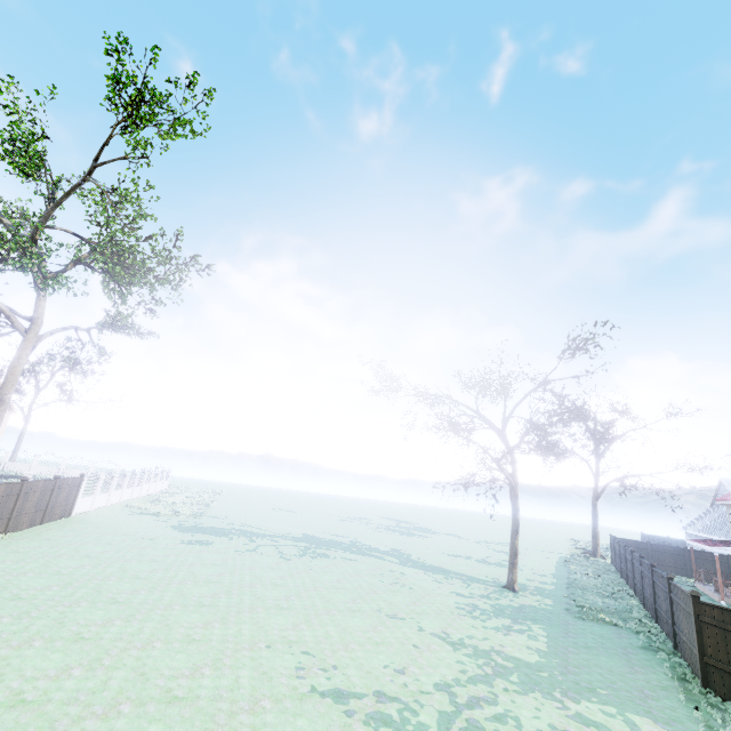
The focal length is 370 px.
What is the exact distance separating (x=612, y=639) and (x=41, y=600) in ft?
63.4

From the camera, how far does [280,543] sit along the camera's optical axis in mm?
23062

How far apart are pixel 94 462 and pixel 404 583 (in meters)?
48.1

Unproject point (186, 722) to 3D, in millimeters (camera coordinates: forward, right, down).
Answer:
(6551, -3204, 6397)

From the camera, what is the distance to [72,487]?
22422mm

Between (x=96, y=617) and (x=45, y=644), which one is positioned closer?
(x=45, y=644)

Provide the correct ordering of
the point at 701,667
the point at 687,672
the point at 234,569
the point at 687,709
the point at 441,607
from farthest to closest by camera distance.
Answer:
the point at 234,569 → the point at 441,607 → the point at 687,672 → the point at 701,667 → the point at 687,709

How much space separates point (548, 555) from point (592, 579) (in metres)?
10.5

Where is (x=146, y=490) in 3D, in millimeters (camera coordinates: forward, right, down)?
(39844, -23844, 13634)

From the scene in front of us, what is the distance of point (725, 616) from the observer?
10.2 metres

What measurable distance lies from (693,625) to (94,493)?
108 feet

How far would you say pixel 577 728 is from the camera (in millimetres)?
7891

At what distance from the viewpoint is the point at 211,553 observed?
1841cm

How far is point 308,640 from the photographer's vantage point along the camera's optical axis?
10352 millimetres

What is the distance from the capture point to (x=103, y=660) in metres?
8.08

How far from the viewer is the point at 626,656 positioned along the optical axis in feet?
40.3

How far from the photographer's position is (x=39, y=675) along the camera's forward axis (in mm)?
7301

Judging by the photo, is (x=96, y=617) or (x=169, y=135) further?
(x=169, y=135)

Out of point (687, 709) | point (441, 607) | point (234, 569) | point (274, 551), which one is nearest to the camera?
point (687, 709)

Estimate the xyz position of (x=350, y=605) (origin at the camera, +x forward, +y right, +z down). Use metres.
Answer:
(13.52, -0.57, 8.89)

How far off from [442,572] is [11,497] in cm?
2213

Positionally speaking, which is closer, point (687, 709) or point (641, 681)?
point (687, 709)

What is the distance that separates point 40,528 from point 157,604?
1282 centimetres
